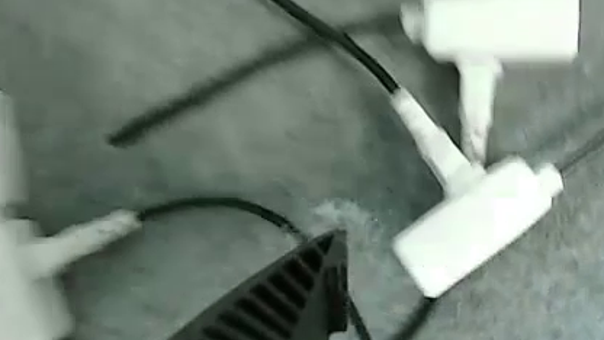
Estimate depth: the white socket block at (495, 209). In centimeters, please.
19.3 cm
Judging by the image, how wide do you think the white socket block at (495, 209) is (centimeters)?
2.0 cm
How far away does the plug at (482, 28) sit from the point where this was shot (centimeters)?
20.6 cm
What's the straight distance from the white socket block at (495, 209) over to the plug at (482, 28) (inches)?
2.3 in
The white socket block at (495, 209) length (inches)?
2.2 in
